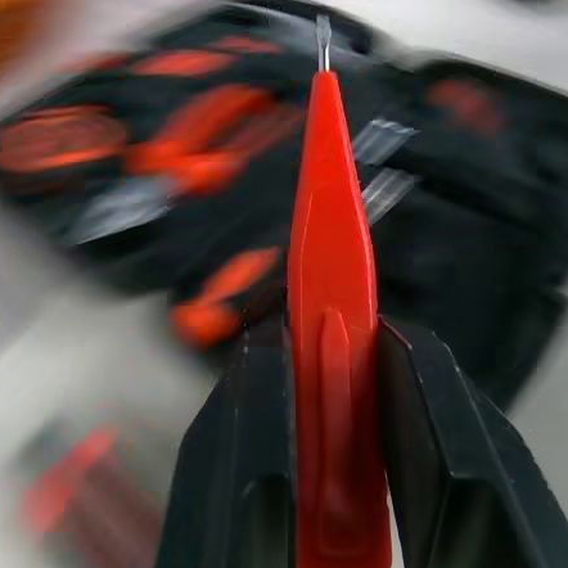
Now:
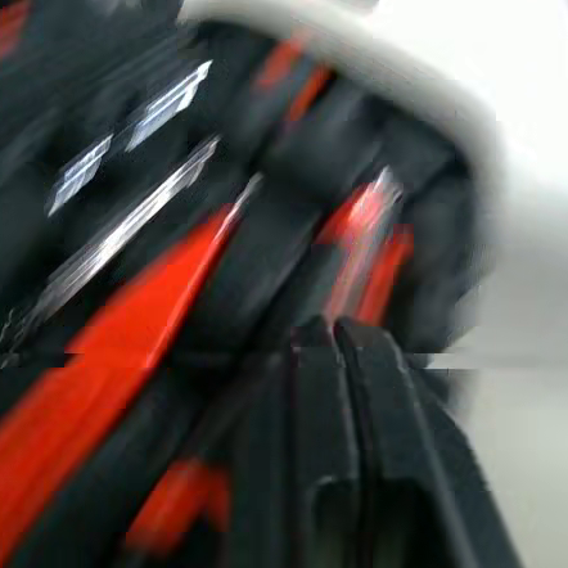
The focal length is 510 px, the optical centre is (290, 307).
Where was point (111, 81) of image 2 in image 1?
[355, 125]
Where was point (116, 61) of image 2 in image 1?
[357, 111]
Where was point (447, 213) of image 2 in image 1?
out of view
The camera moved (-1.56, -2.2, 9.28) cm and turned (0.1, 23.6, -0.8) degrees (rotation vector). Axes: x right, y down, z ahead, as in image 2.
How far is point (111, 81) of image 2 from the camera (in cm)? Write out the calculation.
In image 1: (355, 125)
Lens distortion: small
Corrected for the turn = (355, 125) rotated by (-0.1, -23.6, 0.8) degrees = (143, 120)
Parallax in y = 120 - 81 = 39 px
Pixels from centre = 120 - 307 = -187 px
Depth = (focal length * move down - pixels from centre * move ahead) / parallax = (510 * (-2.2) - (-187) * 9.28) / 39 = (-1122 - (-1735.36)) / 39 = 613.36 / 39 = 15.7 cm
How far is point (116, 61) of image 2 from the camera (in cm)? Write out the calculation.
In image 1: (357, 111)
Lens distortion: small
Corrected for the turn = (357, 111) rotated by (-0.1, -23.6, 0.8) degrees = (146, 105)
Parallax in y = 105 - 61 = 44 px
Pixels from centre = 105 - 307 = -202 px
Depth = (focal length * move down - pixels from centre * move ahead) / parallax = (510 * (-2.2) - (-202) * 9.28) / 44 = (-1122 - (-1874.56)) / 44 = 752.56 / 44 = 17.1 cm
